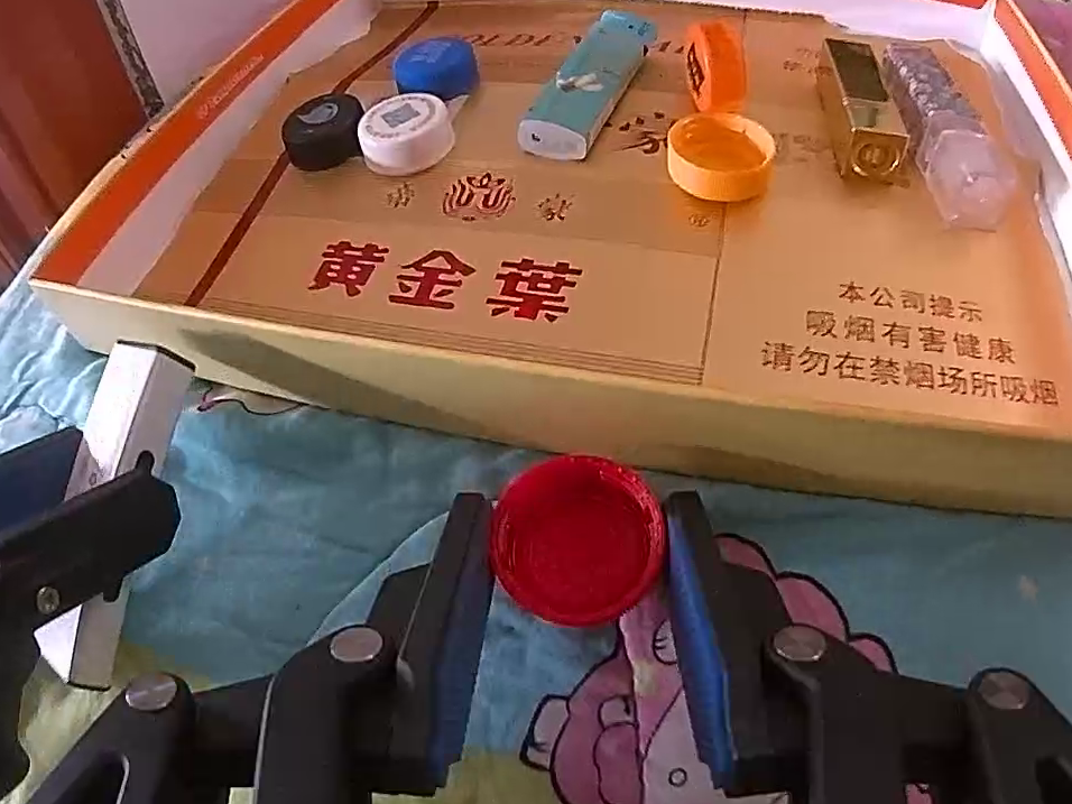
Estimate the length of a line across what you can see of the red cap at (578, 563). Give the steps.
Real size ~ 3.0 cm
Opposite edges: (578, 455), (578, 626)
Size in pixels = 626 - 455 = 171 px
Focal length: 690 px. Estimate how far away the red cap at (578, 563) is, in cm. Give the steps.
Depth = focal length * real size / size in pixels = 690 * 3.0 / 171 = 12.1 cm
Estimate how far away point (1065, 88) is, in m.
0.176
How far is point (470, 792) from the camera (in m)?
0.103
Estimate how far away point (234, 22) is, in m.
0.353
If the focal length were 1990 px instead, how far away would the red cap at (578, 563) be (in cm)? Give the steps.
Depth = focal length * real size / size in pixels = 1990 * 3.0 / 171 = 34.9 cm
